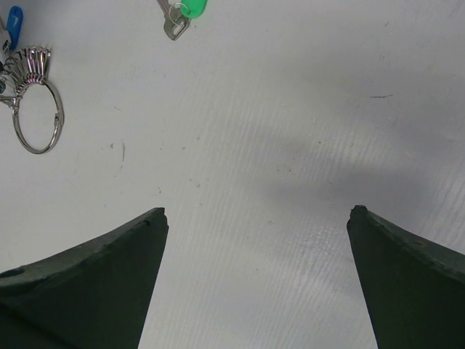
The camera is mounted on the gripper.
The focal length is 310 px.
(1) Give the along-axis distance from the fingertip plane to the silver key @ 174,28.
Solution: Approximately 18.8 centimeters.
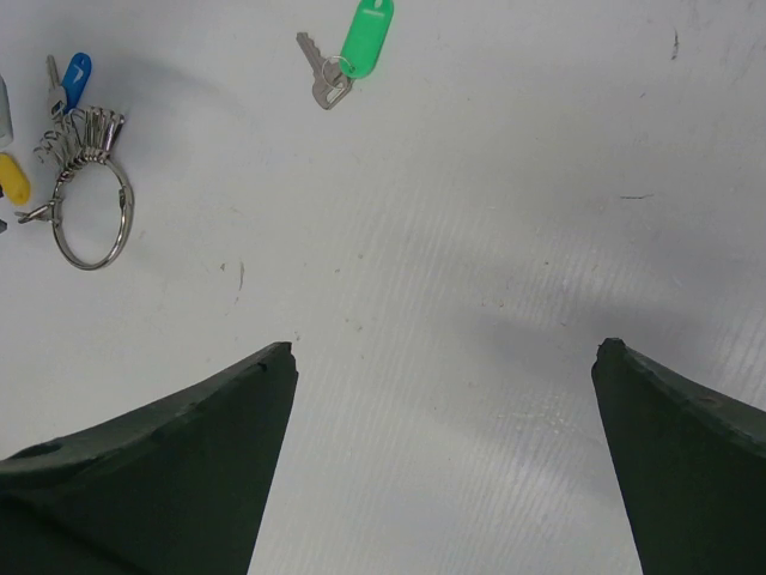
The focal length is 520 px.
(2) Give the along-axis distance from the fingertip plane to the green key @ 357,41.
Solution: Approximately 20.4 centimeters.
